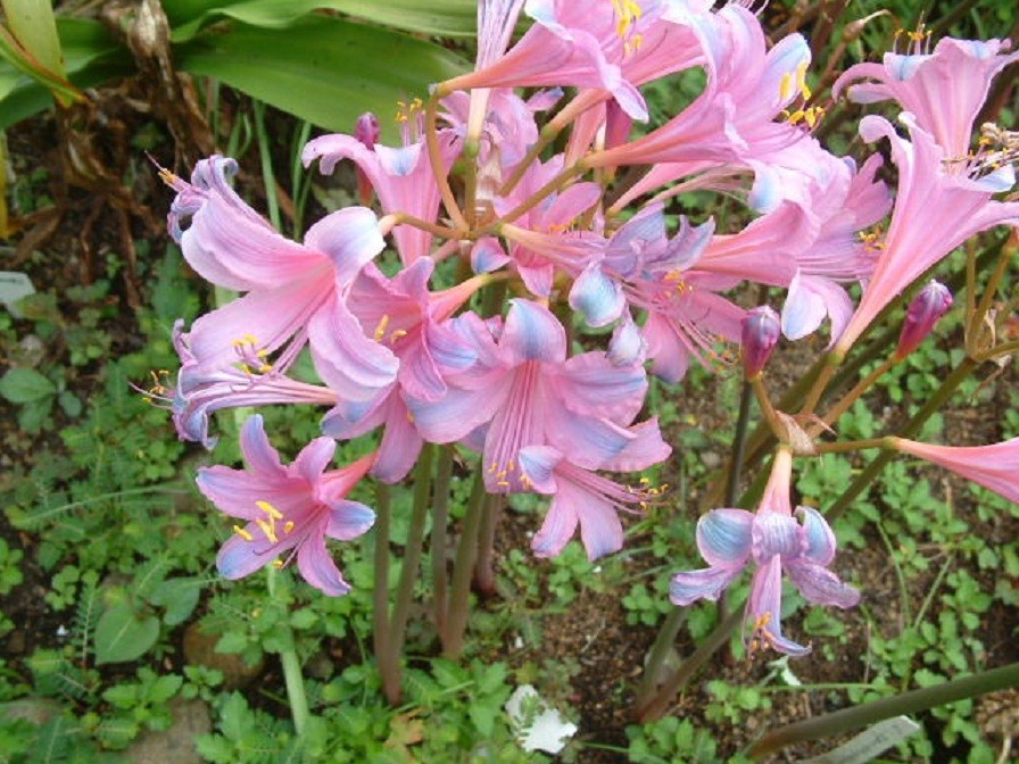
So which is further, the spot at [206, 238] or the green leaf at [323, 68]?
The green leaf at [323, 68]

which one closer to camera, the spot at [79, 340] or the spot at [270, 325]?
The spot at [270, 325]

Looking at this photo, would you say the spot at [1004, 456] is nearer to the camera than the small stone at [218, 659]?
Yes

